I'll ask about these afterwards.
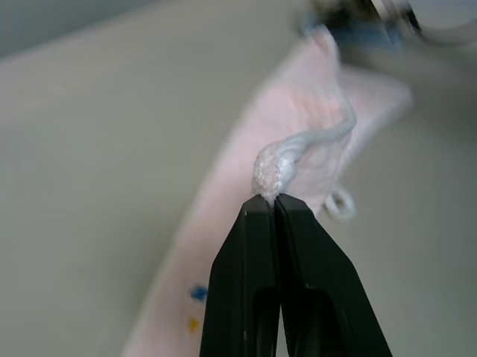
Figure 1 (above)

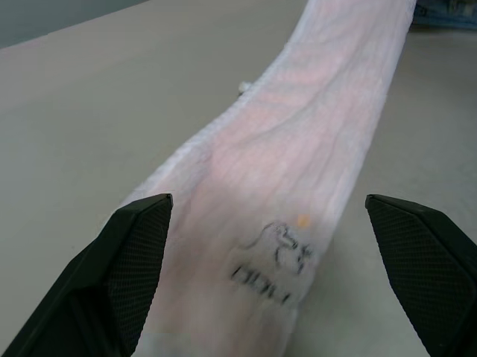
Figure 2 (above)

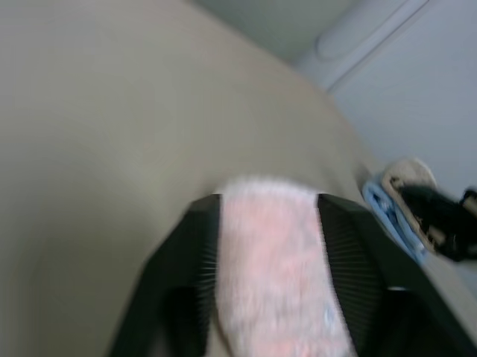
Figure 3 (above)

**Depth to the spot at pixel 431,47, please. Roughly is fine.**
80 centimeters

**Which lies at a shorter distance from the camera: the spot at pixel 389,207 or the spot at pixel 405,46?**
the spot at pixel 389,207

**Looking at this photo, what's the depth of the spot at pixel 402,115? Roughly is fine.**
87 centimeters

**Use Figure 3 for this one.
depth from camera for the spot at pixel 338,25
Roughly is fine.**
86 centimeters

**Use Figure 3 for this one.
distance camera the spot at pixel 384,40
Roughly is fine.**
83 centimeters

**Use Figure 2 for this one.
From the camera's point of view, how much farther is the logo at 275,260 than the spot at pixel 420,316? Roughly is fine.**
9 centimeters

